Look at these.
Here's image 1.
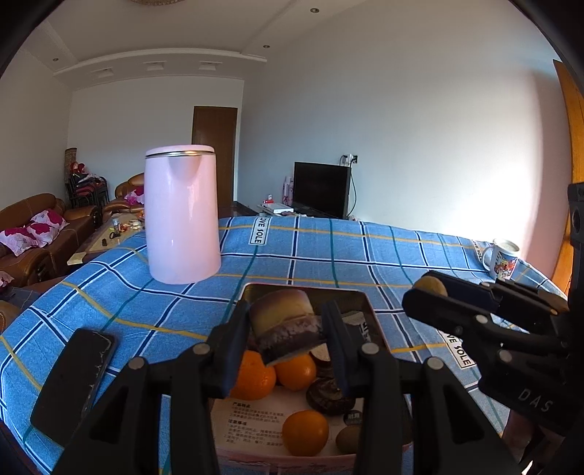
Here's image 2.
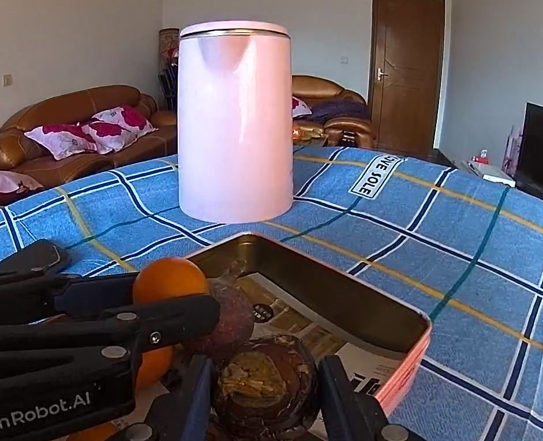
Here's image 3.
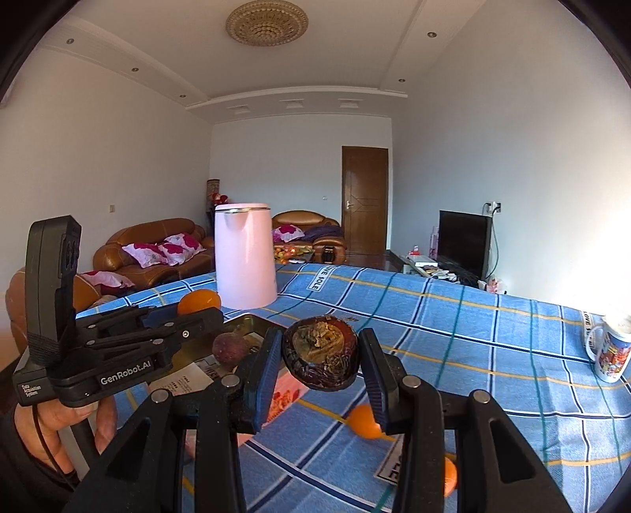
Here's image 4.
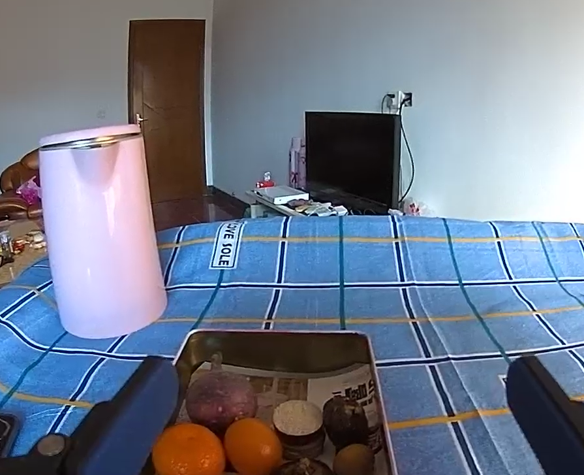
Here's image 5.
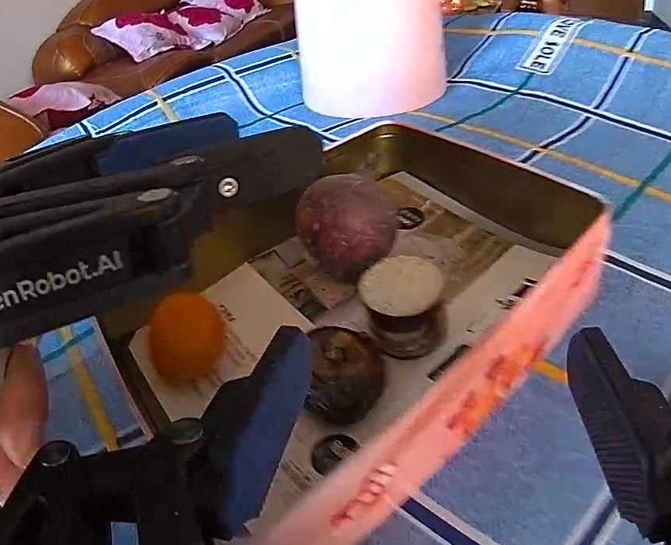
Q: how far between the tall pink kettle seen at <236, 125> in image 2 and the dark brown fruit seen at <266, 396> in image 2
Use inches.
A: 11.6
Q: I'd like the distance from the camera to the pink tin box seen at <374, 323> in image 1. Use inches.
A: 8.4
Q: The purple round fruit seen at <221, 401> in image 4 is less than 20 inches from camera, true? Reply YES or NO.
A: YES
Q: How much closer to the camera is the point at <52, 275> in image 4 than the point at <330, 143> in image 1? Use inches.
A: 60.7
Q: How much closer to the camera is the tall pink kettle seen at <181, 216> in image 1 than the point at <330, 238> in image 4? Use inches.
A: 9.5
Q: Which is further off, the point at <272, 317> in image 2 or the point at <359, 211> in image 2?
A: point at <359, 211> in image 2
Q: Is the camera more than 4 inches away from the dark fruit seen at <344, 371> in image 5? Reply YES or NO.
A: YES
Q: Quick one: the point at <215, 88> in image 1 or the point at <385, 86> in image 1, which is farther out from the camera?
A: point at <215, 88> in image 1
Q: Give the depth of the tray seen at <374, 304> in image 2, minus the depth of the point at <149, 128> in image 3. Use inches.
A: -83.2
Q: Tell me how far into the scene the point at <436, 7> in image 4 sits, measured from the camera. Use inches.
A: 59.4
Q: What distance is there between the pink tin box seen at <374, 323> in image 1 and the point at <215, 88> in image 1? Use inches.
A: 185.7
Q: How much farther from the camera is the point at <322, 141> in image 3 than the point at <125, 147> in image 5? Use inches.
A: 152.1
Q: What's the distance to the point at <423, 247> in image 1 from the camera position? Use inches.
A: 18.6
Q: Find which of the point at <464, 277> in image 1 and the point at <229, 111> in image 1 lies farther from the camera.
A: point at <229, 111> in image 1
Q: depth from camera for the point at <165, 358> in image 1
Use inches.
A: 7.3
